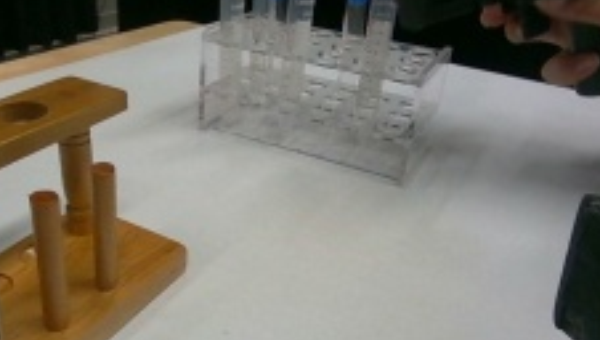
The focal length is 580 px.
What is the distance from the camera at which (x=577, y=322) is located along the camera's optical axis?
0.296 ft

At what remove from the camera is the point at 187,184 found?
0.35 meters

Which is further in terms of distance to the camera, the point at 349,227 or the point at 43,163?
the point at 43,163

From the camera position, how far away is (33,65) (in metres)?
0.58

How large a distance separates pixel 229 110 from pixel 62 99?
0.621 feet

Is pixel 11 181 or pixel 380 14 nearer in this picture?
pixel 11 181

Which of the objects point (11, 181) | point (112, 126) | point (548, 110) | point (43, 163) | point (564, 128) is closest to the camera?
point (11, 181)

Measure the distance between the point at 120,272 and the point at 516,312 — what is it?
0.604ft

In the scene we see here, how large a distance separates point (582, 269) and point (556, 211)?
1.015 feet

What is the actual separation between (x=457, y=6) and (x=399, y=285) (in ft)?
0.52

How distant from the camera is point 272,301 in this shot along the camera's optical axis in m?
0.27

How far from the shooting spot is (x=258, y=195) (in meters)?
0.35

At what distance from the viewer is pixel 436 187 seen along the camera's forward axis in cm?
38.7

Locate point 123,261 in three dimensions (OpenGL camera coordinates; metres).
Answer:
(-0.080, -0.042, -0.253)

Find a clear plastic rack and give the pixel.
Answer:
(319, 104)

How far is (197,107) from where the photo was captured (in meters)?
0.46

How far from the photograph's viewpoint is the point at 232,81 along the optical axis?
15.89 inches

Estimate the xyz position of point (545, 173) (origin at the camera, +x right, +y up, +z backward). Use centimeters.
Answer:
(16.7, -0.3, -42.3)
